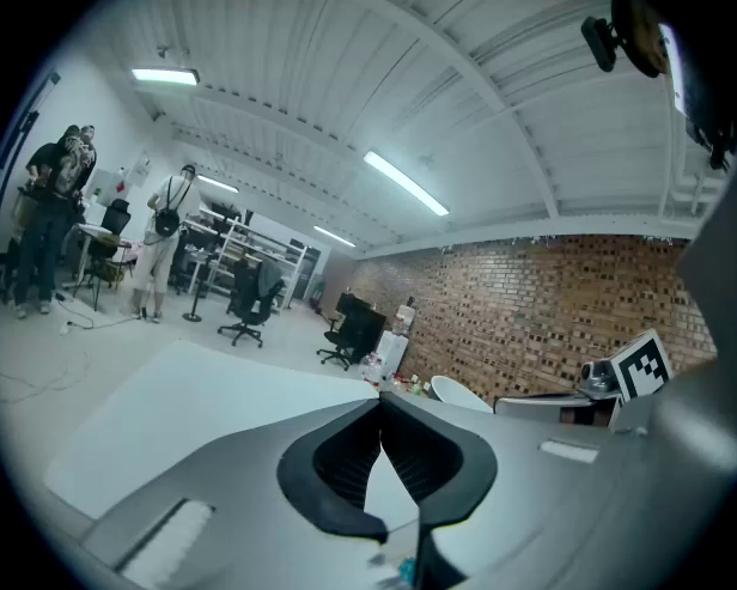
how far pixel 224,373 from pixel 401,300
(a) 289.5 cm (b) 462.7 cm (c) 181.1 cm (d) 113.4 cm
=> a
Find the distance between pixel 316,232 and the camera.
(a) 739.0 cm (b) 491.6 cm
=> b
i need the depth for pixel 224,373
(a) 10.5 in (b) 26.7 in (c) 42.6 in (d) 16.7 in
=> d
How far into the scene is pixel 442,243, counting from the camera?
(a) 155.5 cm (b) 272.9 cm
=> b
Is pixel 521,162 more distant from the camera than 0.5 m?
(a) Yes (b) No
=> a
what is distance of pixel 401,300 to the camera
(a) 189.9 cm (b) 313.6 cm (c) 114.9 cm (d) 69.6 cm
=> b
